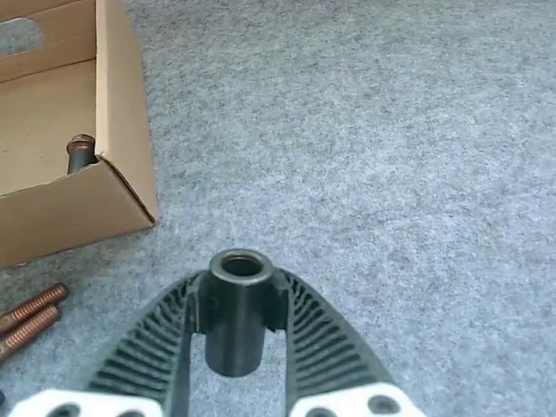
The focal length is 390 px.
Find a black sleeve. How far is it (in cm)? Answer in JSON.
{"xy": [237, 334], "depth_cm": 11.6}
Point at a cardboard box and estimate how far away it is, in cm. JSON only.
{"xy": [112, 187], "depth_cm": 19.4}
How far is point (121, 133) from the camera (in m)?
0.209
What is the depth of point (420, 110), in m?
0.257
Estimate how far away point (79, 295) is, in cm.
21.4
